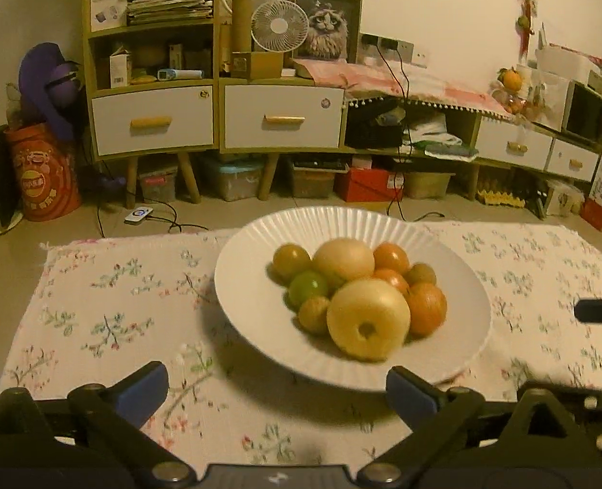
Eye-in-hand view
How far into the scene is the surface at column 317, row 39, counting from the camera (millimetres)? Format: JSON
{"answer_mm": 1166}

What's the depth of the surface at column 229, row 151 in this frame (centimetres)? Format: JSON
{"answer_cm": 107.1}

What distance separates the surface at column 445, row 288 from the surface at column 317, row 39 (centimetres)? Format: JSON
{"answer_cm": 118.9}

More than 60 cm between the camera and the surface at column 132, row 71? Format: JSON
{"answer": true}

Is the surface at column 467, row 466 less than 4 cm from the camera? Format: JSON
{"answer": false}

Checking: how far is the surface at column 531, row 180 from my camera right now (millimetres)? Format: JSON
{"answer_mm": 1450}

